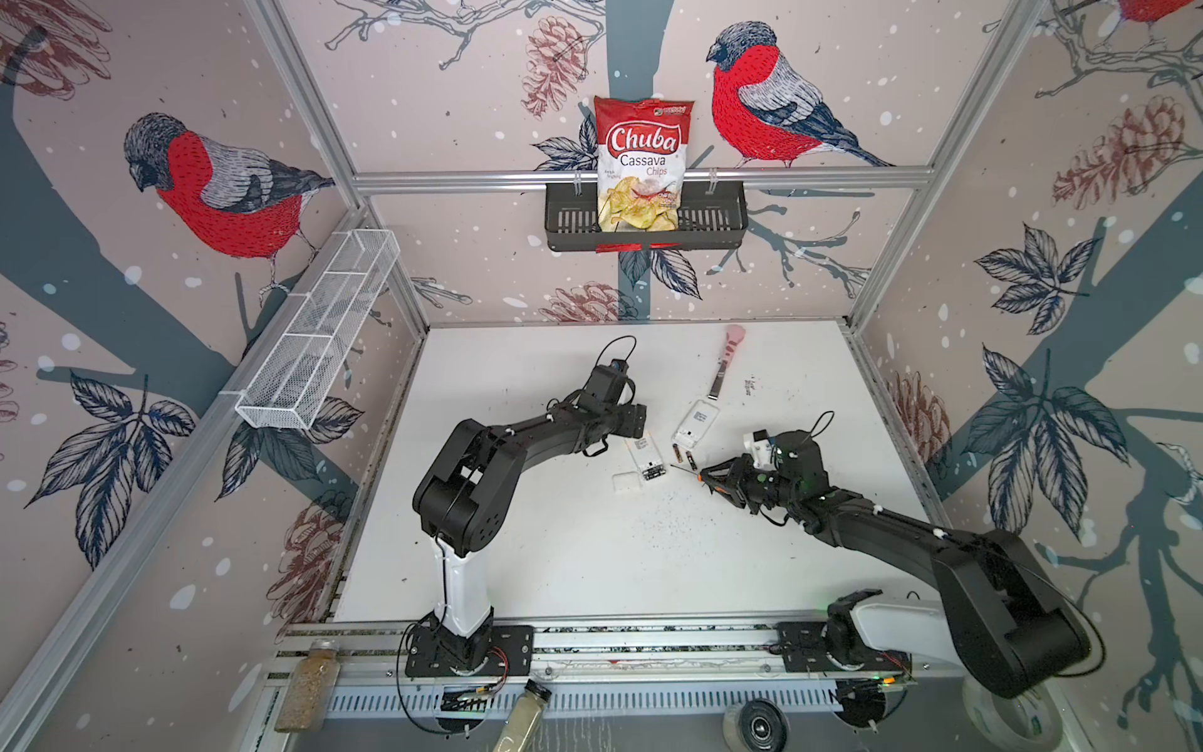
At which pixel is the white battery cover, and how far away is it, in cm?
(628, 480), 93.8 cm
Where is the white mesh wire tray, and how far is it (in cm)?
(283, 395), 70.2 cm
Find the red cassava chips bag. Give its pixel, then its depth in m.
(643, 146), 0.843 m
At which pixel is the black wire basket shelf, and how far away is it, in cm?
(715, 215), 96.5 cm
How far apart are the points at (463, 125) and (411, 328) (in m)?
0.57
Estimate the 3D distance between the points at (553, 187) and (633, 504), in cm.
66.6
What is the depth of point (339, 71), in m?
0.81
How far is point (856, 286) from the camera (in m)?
1.20
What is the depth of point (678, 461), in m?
0.97
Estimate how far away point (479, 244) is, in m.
1.10
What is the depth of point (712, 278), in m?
1.19
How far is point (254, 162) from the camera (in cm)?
72.7
